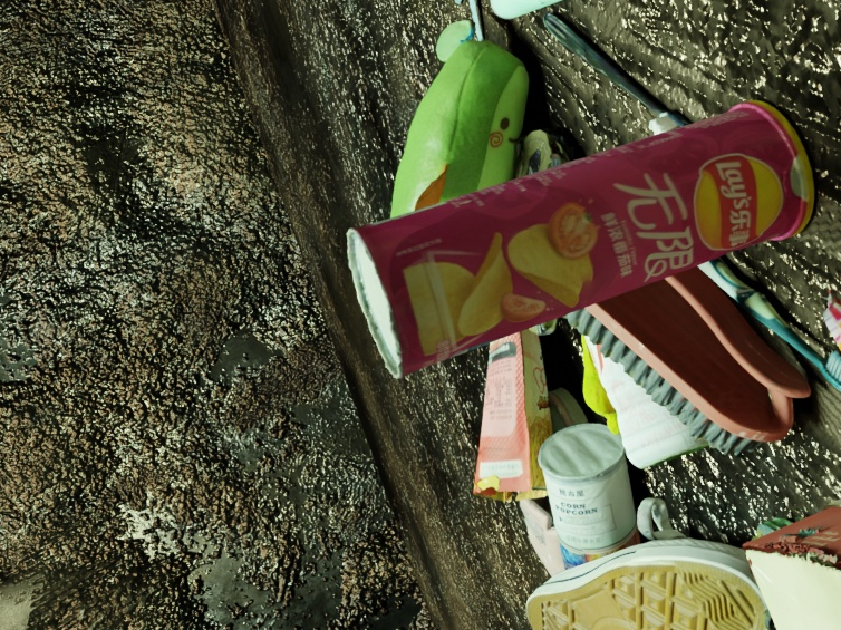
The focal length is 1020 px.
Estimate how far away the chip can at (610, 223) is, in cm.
47.7
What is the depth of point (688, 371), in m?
0.532
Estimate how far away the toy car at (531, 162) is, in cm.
76.0
